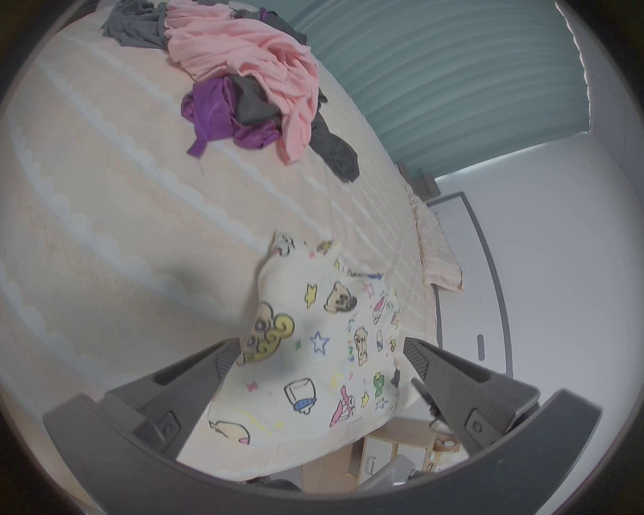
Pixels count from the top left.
<question>whats closer to the camera pixel 263,220 or pixel 451,181</question>
<answer>Pixel 263,220.</answer>
<question>Depth of pixel 190,139 from the viewer? Round it.</question>
<answer>13 cm.</answer>
<question>Next, the distance between pixel 290,270 and pixel 190,139. Round it.</question>
<answer>17 cm.</answer>
<question>For the log: distance between pixel 184,244 and pixel 223,323? Round it.</question>
<answer>7 cm.</answer>
<question>How far apart are pixel 451,181 and pixel 191,139 in real space, point to point? Round it.</question>
<answer>195 cm.</answer>
<question>Let me know the depth of pixel 184,244. Round it.</question>
<answer>12 cm.</answer>
<question>If I'm looking through this camera, how far away is pixel 290,270? Round it.</question>
<answer>14 cm.</answer>
